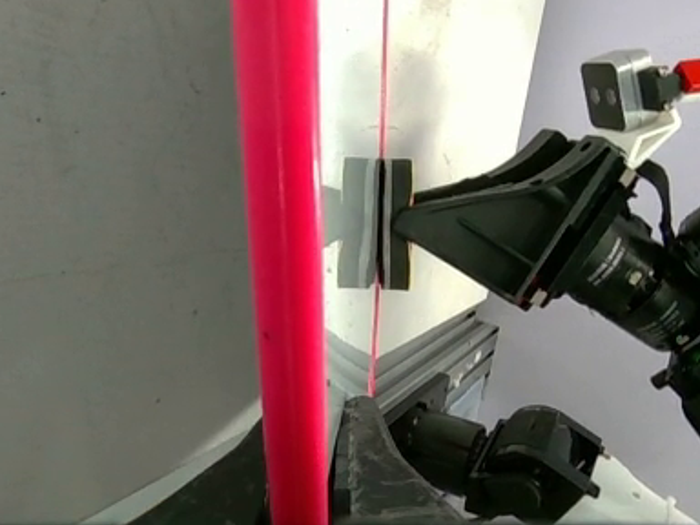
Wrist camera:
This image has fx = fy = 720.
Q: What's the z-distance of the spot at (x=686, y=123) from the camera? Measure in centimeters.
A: 73.4
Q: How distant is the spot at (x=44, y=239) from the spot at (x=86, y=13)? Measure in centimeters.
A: 6.5
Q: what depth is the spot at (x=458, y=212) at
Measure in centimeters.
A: 39.3
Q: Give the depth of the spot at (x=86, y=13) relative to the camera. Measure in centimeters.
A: 20.9
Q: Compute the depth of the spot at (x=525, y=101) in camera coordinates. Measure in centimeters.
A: 79.3
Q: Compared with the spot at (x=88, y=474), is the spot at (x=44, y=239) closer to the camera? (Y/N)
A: Y
